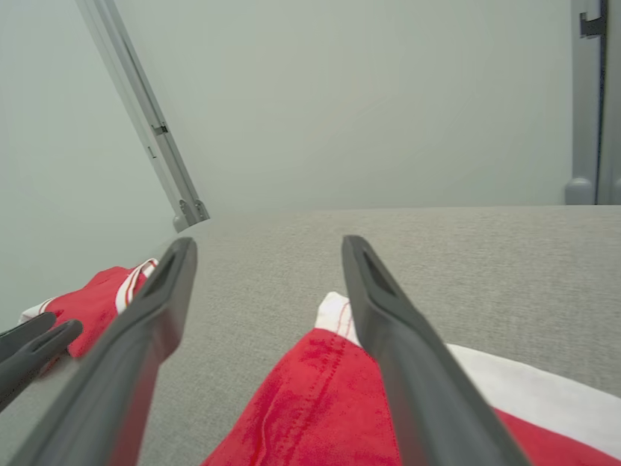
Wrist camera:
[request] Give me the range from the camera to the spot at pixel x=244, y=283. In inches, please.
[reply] 16.1
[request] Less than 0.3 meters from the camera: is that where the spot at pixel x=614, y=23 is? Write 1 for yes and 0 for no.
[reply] 0
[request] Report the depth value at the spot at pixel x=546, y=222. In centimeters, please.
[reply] 38.1
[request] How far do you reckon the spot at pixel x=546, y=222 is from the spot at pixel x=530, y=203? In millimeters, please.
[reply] 403
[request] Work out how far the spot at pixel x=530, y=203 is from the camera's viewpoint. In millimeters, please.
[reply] 739
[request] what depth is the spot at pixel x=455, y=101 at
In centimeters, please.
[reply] 69.7
